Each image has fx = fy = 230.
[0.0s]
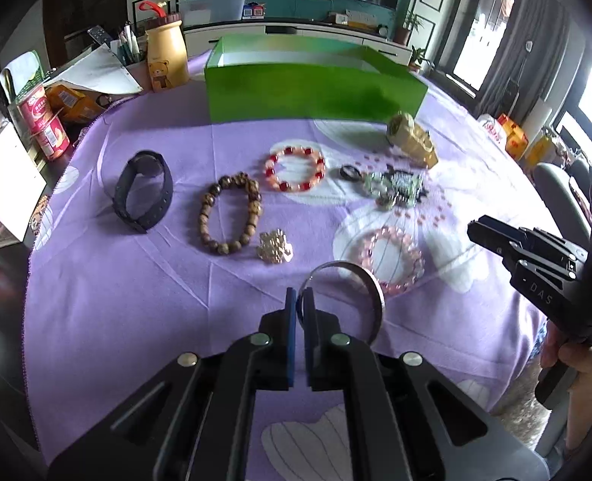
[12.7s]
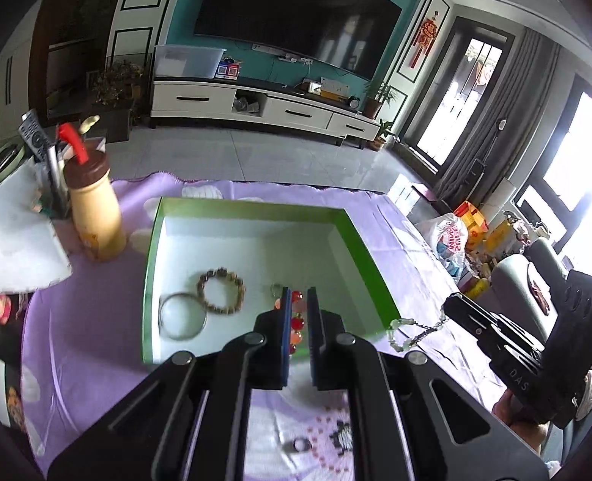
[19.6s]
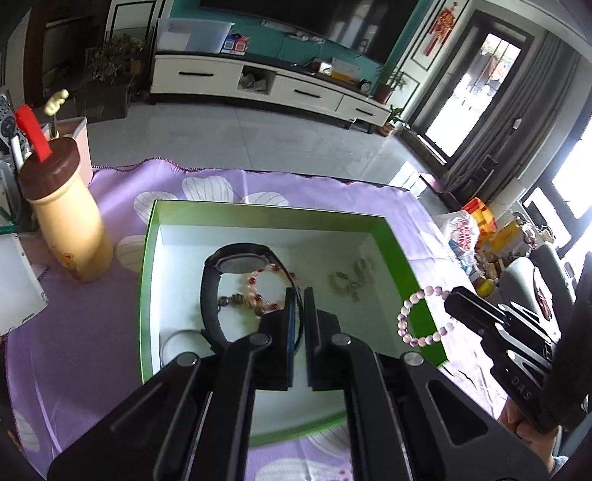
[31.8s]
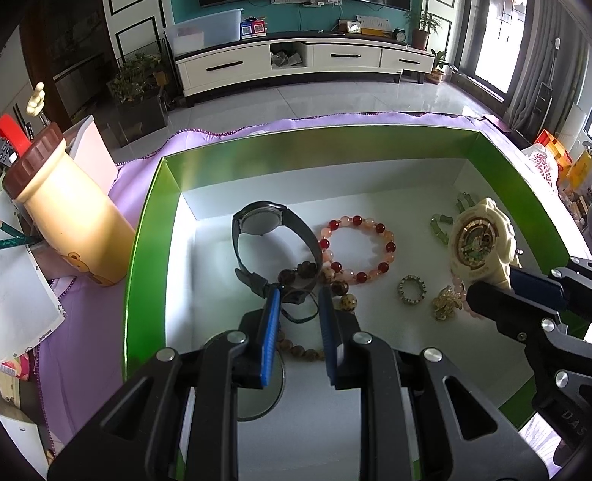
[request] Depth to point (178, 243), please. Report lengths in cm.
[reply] 14.7
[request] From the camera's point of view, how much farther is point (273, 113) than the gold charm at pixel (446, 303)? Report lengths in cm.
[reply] 102.7
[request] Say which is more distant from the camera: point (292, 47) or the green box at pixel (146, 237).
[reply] point (292, 47)
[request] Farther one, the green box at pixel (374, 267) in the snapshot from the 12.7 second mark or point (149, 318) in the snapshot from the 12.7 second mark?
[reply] green box at pixel (374, 267) in the snapshot from the 12.7 second mark
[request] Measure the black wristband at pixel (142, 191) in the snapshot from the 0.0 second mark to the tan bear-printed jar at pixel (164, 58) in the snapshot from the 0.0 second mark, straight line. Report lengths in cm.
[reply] 25.7
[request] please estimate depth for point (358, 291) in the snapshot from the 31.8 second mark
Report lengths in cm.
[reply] 15.4
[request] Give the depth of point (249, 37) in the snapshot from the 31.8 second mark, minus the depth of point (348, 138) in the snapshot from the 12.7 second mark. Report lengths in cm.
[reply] -107.7
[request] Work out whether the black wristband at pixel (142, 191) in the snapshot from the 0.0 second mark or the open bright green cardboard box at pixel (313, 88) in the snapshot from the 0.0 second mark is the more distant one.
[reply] open bright green cardboard box
